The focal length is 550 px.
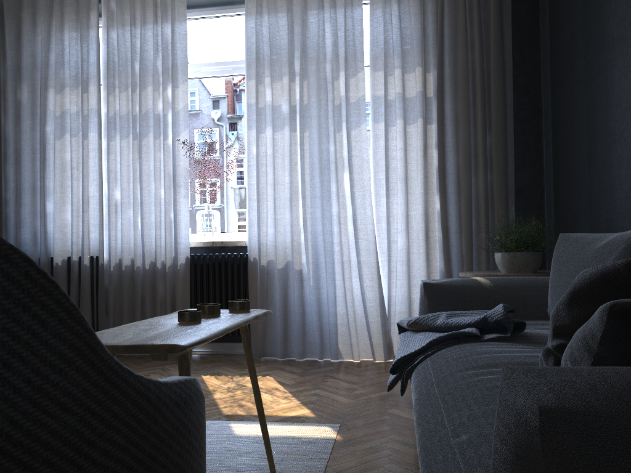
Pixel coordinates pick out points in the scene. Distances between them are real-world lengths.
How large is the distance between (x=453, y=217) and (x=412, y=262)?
15.8 inches

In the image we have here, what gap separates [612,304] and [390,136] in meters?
3.15

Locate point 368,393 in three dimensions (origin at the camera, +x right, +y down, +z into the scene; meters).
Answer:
(0.27, 0.77, 2.82)

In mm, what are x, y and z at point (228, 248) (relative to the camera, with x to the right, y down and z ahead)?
(-652, 25, 4085)

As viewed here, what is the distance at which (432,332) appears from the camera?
2159mm

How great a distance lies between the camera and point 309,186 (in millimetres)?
3771

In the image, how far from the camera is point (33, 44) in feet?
13.7

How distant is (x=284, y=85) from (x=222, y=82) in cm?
72

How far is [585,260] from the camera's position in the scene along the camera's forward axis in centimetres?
187

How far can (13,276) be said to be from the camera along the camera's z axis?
0.46 meters

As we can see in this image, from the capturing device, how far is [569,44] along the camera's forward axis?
10.4 ft

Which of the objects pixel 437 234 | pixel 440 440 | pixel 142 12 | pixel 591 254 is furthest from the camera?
pixel 142 12

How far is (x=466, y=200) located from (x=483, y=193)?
117 mm

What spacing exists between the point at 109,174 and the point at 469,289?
9.06 feet

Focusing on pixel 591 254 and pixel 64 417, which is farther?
pixel 591 254

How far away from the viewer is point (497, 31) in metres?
3.60

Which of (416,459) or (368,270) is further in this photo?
(368,270)

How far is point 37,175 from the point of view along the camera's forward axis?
13.7 ft

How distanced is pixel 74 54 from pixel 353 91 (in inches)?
84.4

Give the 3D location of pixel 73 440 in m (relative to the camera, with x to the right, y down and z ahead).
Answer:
(-0.22, 0.18, 0.50)

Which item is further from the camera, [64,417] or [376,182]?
[376,182]

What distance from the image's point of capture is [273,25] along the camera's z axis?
383 centimetres

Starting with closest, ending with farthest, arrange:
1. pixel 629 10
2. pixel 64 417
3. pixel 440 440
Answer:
pixel 64 417 → pixel 440 440 → pixel 629 10
